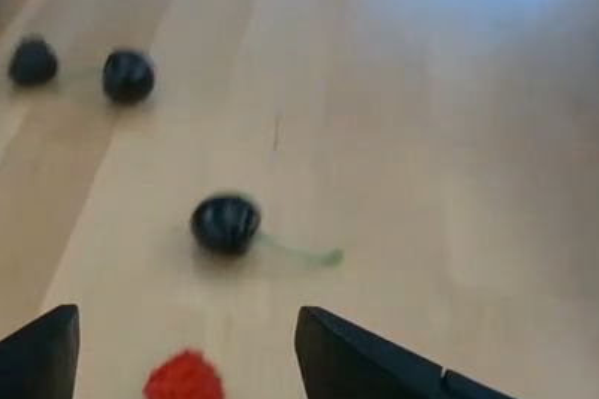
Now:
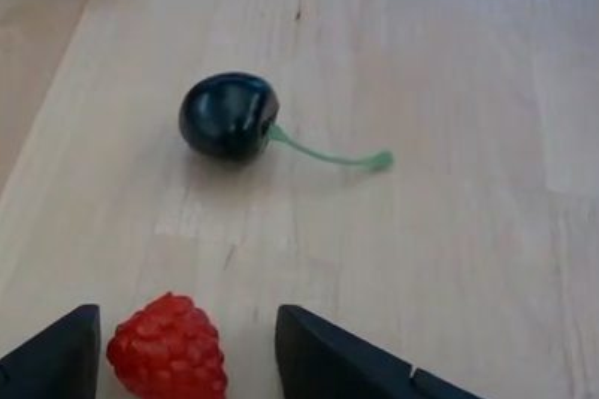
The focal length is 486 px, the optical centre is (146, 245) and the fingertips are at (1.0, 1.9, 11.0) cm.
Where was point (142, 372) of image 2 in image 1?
out of view
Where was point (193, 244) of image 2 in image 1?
[200, 314]
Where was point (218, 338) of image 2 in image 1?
[222, 382]
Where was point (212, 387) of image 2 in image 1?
out of view
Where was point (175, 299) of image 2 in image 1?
[191, 353]
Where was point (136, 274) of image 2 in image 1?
[160, 336]
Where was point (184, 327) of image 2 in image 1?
[198, 372]
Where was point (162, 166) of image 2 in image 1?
[176, 256]
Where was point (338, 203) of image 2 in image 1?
[304, 287]
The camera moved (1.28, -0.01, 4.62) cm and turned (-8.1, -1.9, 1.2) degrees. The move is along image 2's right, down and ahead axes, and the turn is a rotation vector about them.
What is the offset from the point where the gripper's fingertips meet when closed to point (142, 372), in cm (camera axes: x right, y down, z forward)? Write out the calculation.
In image 1: out of view, so can't triangulate
Estimated depth ≈ 9.8 cm
Right of the camera = (x - centre x) * depth / focal length = (142 - 146) * 9.8 / 486 = -0.1 cm
Down from the camera = (y - centre y) * depth / focal length = (372 - 245) * 9.8 / 486 = 2.6 cm
From the fingertips = (right, down, depth) - fingertips = (-0.1, 2.6, 9.8) - (1.0, 1.9, 11.0) = (-1.1, 0.7, -1.2) cm
Would the fingertips close on that exact spot? yes
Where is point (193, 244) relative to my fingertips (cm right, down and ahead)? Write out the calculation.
In image 1: (200, 314)
Lens distortion: small
Without the rotation = (200, 314) rotated by (8.1, 1.9, -1.2) degrees = (217, 244)
Disparity in x = 217 - 193 = 24 px
Pixels from centre = 217 - 146 = 71 px
Depth = (focal length * move right - pixels from centre * move ahead) / disparity = (486 * 1.28 - 71 * 4.62) / 24 = (622.08 - 328.02) / 24 = 294.06 / 24 = 12.3 cm
Right of the camera = (x - centre x) * depth / focal length = (193 - 146) * 12.3 / 486 = 1.2 cm
Down from the camera = (y - centre y) * depth / focal length = (244 - 245) * 12.3 / 486 = 0.0 cm
From the fingertips = (right, down, depth) - fingertips = (1.2, 0.0, 12.3) - (1.0, 1.9, 11.0) = (0.2, -1.9, 1.3) cm
Would the fingertips close on that exact spot? no
